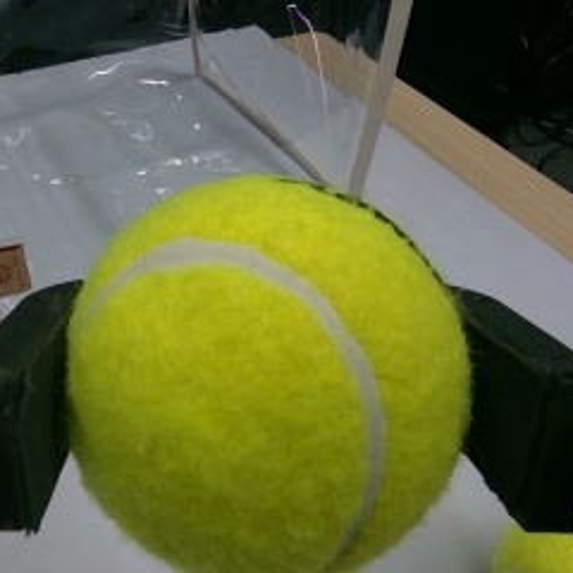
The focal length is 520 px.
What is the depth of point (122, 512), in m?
0.07
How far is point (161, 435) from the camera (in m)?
0.07
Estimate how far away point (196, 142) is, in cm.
39.5
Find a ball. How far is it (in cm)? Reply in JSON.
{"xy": [268, 383], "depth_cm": 6.3}
